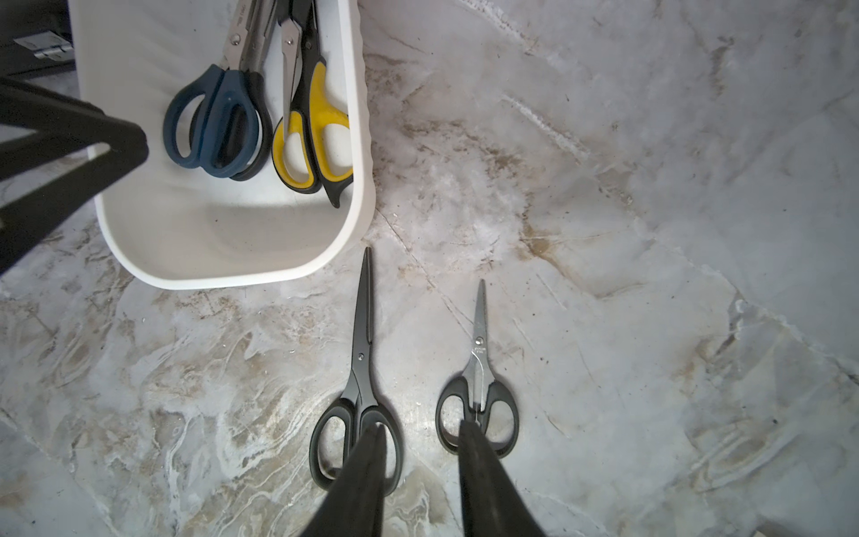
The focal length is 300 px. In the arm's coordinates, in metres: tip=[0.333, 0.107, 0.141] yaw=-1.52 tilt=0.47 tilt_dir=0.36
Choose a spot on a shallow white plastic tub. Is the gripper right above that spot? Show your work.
Shallow white plastic tub: pixel (195, 230)
Going straight down, the gripper lands at: (451, 338)
Gap right in the image ≈ -0.192 m
Gap up in the image ≈ 0.072 m
Image right, in the arm's axes = (cos(yaw), sin(yaw)) = (cos(-1.52), sin(-1.52)) = (0.051, -0.999)
Image up, in the arm's axes = (-sin(yaw), cos(yaw)) = (0.999, 0.051)
Move = gap right × image right + gap up × image up = -0.192 × (0.051, -0.999) + 0.072 × (0.999, 0.051) = (0.062, 0.195) m
Goal = tip + move = (0.333, 0.107) + (0.062, 0.195) = (0.395, 0.302) m
Length of the move = √(0.062² + 0.195²) = 0.205 m
Lined up (within 0.02 m)? 0.205 ≥ 0.02, so no
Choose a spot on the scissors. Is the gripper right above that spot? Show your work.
Scissors: pixel (356, 407)
Going straight down, the gripper lands at: (451, 338)
Gap right in the image ≈ -0.071 m
Gap up in the image ≈ -0.051 m
Image right, in the arm's axes = (cos(yaw), sin(yaw)) = (cos(-1.52), sin(-1.52)) = (0.051, -0.999)
Image up, in the arm's axes = (-sin(yaw), cos(yaw)) = (0.999, 0.051)
Move = gap right × image right + gap up × image up = -0.071 × (0.051, -0.999) + (-0.051) × (0.999, 0.051) = (-0.055, 0.068) m
Goal = tip + move = (0.333, 0.107) + (-0.055, 0.068) = (0.278, 0.175) m
Length of the move = √((-0.055)² + 0.068²) = 0.087 m
Lined up (within 0.02 m)? 0.087 ≥ 0.02, so no
